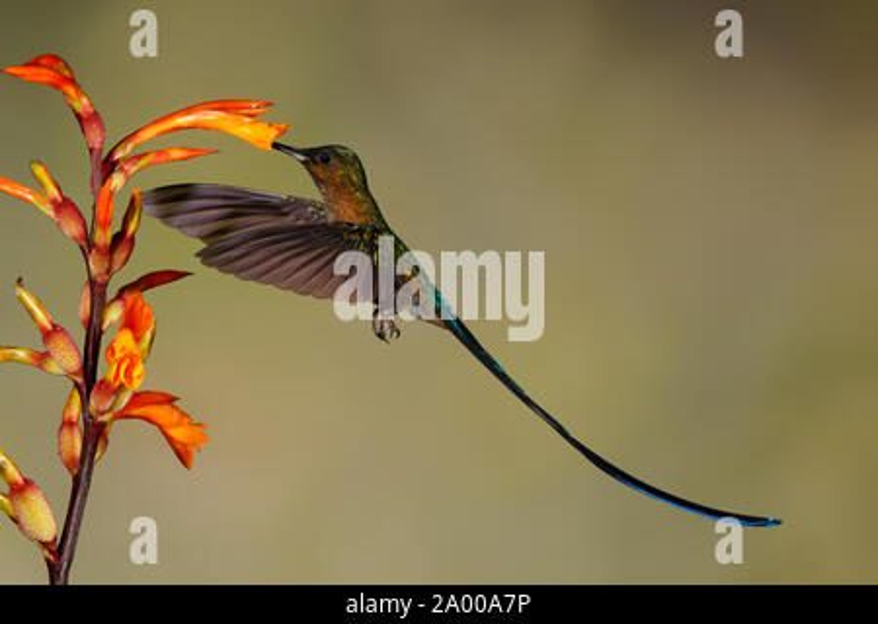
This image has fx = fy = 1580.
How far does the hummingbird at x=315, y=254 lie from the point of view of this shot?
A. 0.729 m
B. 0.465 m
B
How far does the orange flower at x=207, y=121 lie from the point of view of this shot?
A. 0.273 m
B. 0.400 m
B
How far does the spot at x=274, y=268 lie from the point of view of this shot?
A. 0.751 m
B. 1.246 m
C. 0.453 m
C
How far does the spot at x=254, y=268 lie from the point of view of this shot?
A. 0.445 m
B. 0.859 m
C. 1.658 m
A
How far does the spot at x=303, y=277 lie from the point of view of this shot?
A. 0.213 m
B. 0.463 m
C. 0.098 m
B
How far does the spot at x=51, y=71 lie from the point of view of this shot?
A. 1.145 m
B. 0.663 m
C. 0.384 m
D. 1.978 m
C
